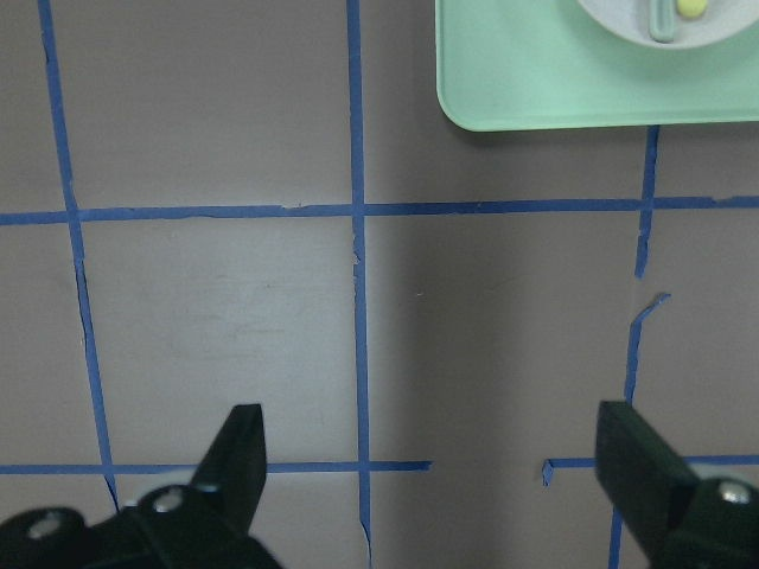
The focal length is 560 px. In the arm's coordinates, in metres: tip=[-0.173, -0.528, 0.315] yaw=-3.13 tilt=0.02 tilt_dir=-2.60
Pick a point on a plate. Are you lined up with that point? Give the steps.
Plate: pixel (726, 18)
Spot straight below the gripper: (405, 254)
Offset right in the picture ≈ 0.248 m
Offset up in the picture ≈ 0.181 m
Picture right, in the arm's axes = (cos(yaw), sin(yaw)) = (cos(-3.13), sin(-3.13)) = (-1.000, -0.012)
Picture up, in the arm's axes = (-sin(yaw), cos(yaw)) = (0.012, -1.000)
Move = offset right × picture right + offset up × picture up = 0.248 × (-1.000, -0.012) + 0.181 × (0.012, -1.000) = (-0.246, -0.184) m
Goal = tip + move = (-0.173, -0.528) + (-0.246, -0.184) = (-0.419, -0.712) m
Length of the move = √((-0.246)² + (-0.184)²) = 0.307 m
Lined up (within 0.02 m)? 0.307 ≥ 0.02, so no
